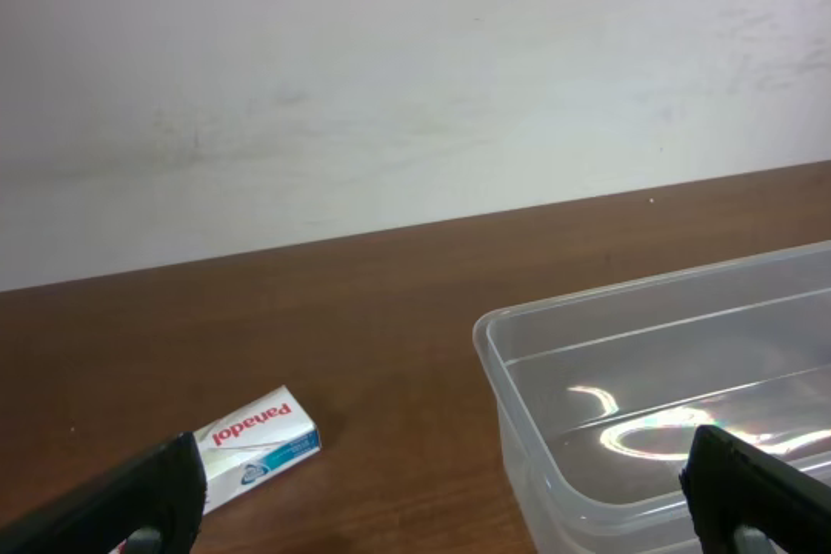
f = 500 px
The lateral offset of the container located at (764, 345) from the gripper fingertips is 0.20 m to the right.
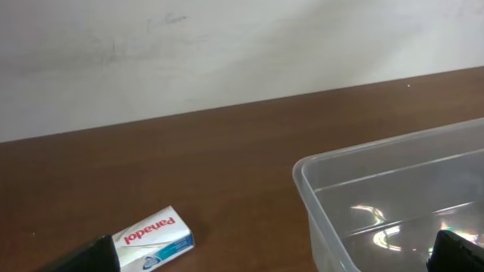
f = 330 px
The lateral offset of the container located at (450, 177) from the gripper fingertips is 0.17 m to the right.
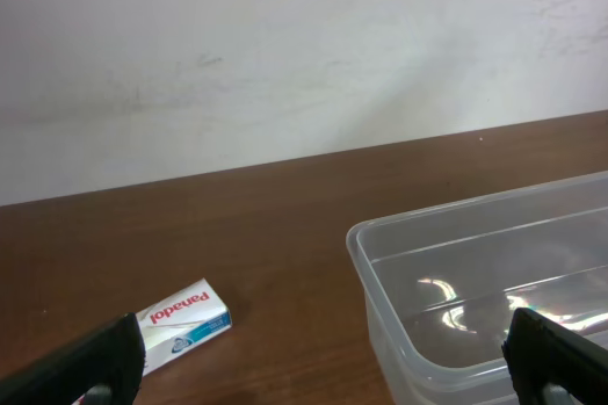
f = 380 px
The lateral offset of the container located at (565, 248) from the gripper fingertips is 0.20 m to the right.
